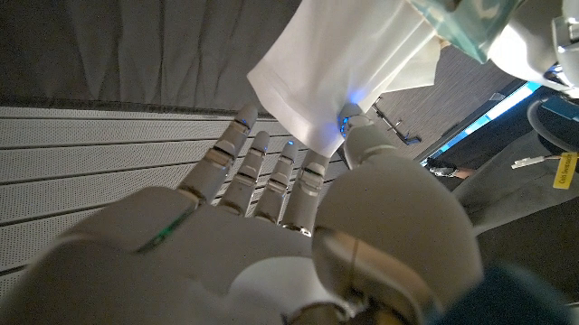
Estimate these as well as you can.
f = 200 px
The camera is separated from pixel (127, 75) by 54.4 cm.
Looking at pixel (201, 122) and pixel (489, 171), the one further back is pixel (201, 122).
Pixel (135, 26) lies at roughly 47.7 cm from the camera.
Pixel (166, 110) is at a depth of 67.4 cm.
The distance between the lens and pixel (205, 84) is 67.1 cm.
